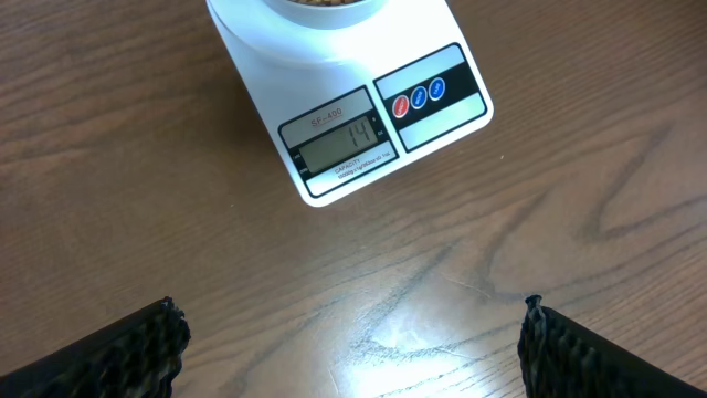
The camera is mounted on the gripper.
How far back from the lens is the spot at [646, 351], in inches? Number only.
10.7
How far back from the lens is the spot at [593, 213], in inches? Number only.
10.8
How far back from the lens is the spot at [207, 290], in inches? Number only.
10.0
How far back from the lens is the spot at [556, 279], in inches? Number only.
10.6
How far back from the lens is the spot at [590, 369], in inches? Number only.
2.8
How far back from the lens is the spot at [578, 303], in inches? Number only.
10.6
